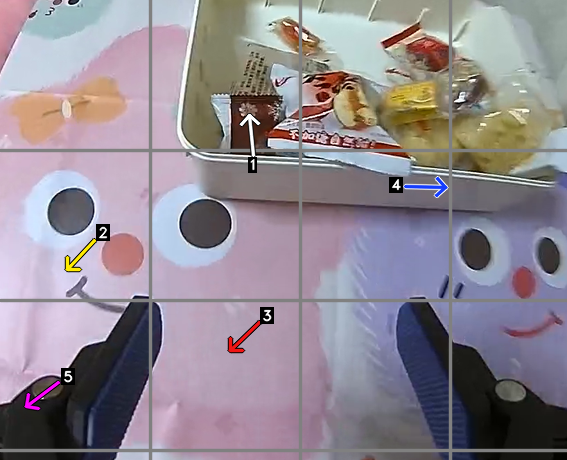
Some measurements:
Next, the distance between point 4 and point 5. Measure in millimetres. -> 316 millimeters
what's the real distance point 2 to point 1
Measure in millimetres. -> 188 millimeters
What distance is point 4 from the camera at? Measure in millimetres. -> 321 millimeters
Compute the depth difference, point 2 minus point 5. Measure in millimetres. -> 237 millimeters
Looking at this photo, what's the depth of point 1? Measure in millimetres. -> 307 millimeters
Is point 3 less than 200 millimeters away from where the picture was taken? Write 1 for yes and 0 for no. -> 0
